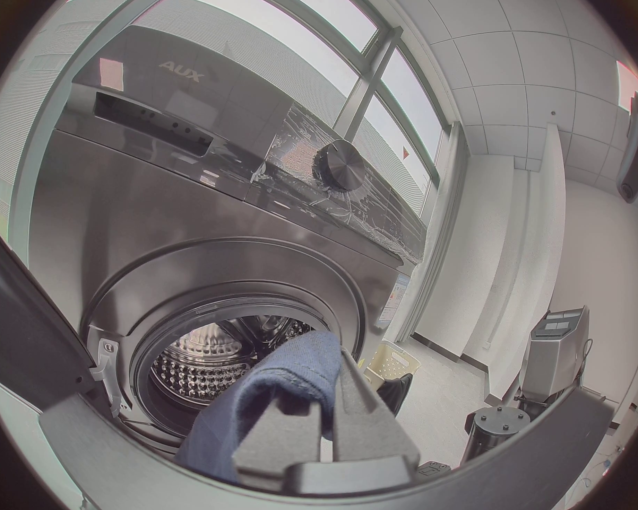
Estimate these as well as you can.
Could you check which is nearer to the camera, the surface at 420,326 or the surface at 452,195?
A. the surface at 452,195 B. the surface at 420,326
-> A.
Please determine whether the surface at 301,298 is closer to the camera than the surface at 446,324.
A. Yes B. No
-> A.
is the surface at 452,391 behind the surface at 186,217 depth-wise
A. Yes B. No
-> A.
